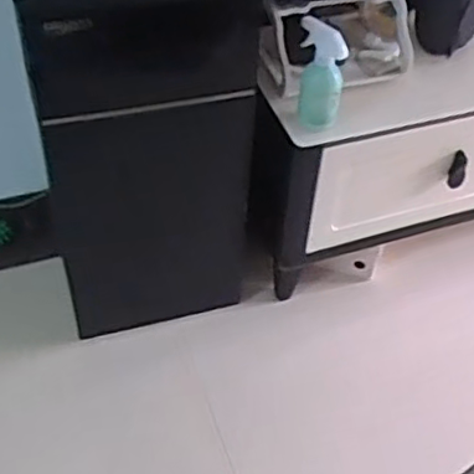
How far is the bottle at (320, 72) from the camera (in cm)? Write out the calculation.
Endpoints: (321, 20), (316, 130)
Real size ≈ 17.3 cm
Size in the image = √((321 - 316)² + (130 - 20)²) = 110 px
Focal length ≈ 760 px
Distance = focal length × real size / size in the image = 760 × 17.3 / 110 = 119.5 cm
